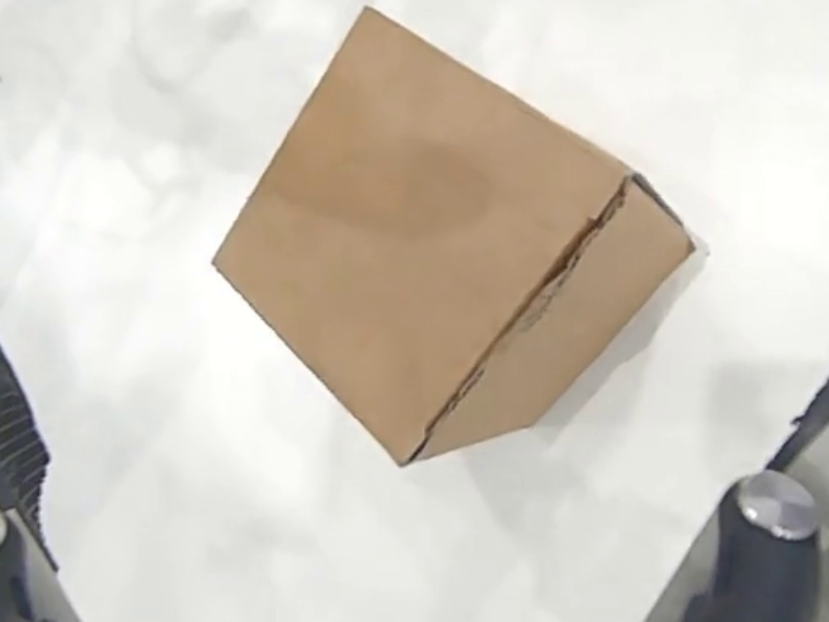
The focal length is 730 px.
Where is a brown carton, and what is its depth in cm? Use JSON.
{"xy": [441, 248], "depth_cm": 16.3}
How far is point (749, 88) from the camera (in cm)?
20.4
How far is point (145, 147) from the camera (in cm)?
33.9
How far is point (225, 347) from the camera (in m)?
0.309
